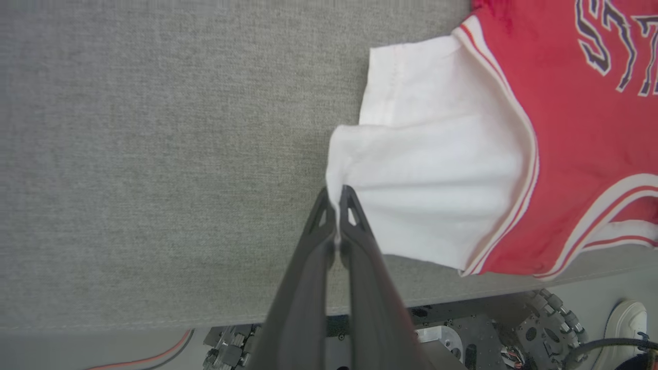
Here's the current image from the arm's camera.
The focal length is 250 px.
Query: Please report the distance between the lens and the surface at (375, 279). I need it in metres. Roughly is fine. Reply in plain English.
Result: In this image, the depth of the surface at (375, 279) is roughly 0.06 metres.
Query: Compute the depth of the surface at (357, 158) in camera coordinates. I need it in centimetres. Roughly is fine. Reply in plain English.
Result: The camera is separated from the surface at (357, 158) by 11 centimetres.
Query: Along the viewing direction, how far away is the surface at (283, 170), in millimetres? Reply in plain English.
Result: The depth of the surface at (283, 170) is 131 millimetres.
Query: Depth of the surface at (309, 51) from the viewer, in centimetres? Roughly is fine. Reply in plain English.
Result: From the lens, the surface at (309, 51) is about 12 centimetres away.
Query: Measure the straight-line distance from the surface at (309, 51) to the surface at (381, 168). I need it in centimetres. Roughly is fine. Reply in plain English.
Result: Measured in 3D, the distance from the surface at (309, 51) to the surface at (381, 168) is 7 centimetres.
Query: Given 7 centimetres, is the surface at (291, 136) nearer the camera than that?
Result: No
